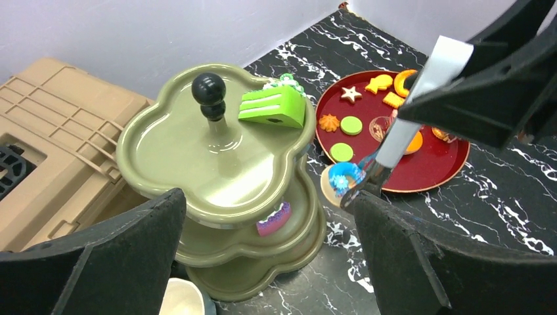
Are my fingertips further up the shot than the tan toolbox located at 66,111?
No.
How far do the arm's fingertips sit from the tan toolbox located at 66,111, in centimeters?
Roughly 34.9 centimeters.
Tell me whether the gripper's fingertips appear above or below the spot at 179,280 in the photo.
Above.
